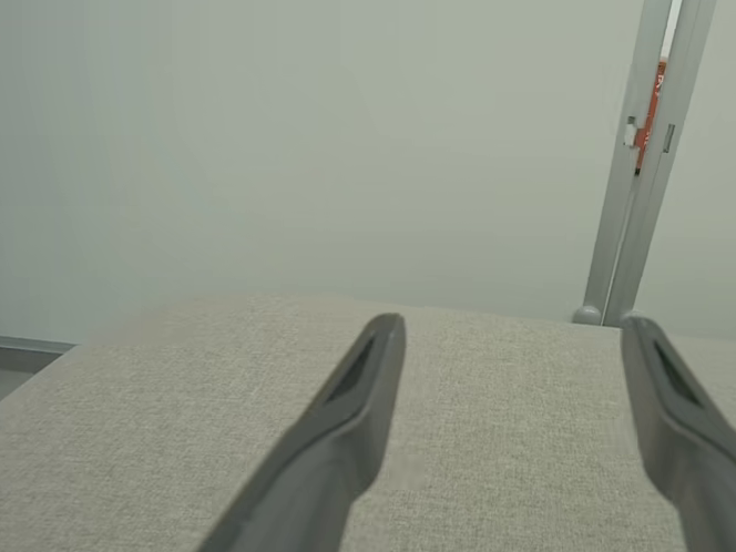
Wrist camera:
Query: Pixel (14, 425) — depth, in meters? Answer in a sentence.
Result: In this image, the depth of pixel (14, 425) is roughly 0.356 meters.
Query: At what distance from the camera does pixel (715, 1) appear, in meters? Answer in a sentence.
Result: Pixel (715, 1) has a depth from the camera of 0.554 meters.
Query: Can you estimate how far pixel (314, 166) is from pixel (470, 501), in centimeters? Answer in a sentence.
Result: In the real scene, pixel (470, 501) and pixel (314, 166) are separated by 56.8 centimeters, point to point.
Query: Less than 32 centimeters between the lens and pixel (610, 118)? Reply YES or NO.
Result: NO
